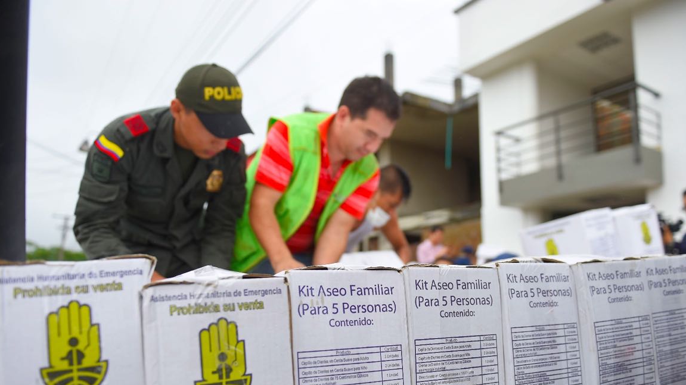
<question>Can the hand, opened 0.3 metres, get around the police officer? Yes or no?</question>
<answer>no</answer>
<question>Does the man in safety vest located at [314, 180] measure wider than 0.72 metres across? Yes or no?</question>
<answer>no</answer>
<question>the depth at the neon green safety vest located at [297, 187], in m? Digits only.</question>
<answer>2.17</answer>
